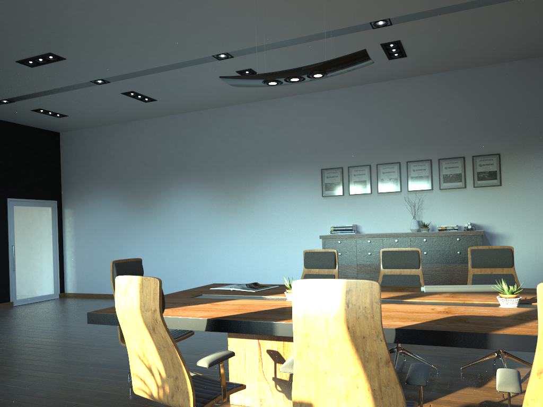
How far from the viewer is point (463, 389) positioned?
12.5ft

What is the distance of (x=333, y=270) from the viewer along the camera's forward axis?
492cm

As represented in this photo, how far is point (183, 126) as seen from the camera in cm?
927

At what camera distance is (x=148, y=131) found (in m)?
9.61

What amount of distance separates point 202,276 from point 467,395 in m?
6.17

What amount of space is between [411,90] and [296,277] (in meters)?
3.66

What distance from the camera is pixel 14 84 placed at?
7.19 metres

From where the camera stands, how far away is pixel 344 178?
7966 millimetres

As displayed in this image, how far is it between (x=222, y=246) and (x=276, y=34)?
433 cm

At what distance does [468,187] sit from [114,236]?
699 cm

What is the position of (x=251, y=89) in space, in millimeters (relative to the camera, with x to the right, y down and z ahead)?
(-343, -2275, 7890)

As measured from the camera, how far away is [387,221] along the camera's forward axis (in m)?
7.68

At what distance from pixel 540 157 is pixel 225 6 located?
194 inches

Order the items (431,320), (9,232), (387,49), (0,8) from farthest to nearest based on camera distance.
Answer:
(9,232), (387,49), (0,8), (431,320)

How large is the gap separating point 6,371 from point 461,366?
4.50 m

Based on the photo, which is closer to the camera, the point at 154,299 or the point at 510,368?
the point at 154,299

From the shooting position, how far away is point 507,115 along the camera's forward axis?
697cm

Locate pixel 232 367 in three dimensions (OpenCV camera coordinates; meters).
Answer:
(-0.30, 1.11, 3.65)

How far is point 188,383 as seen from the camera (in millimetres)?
2473

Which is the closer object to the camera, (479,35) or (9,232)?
(479,35)

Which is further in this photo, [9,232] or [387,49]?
[9,232]

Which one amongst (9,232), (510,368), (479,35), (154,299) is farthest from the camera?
(9,232)

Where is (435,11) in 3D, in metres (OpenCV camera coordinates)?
(1.83, -2.38, 5.25)
